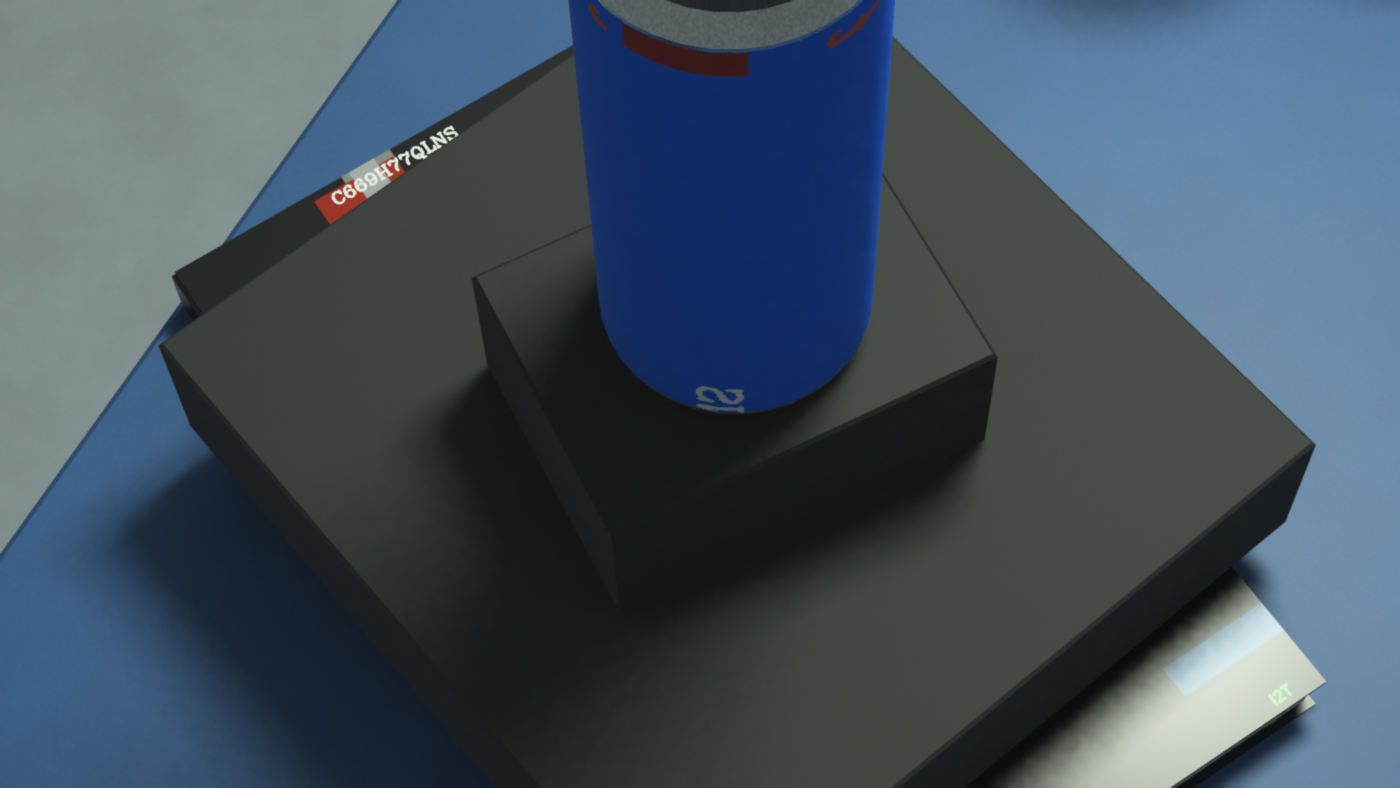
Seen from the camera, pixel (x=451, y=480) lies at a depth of 60.1 cm.
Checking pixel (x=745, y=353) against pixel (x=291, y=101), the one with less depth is pixel (x=745, y=353).
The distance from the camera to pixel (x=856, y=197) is 50.6 cm.
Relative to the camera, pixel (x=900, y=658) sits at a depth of 58.2 cm.
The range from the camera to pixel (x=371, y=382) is 61.1 cm.
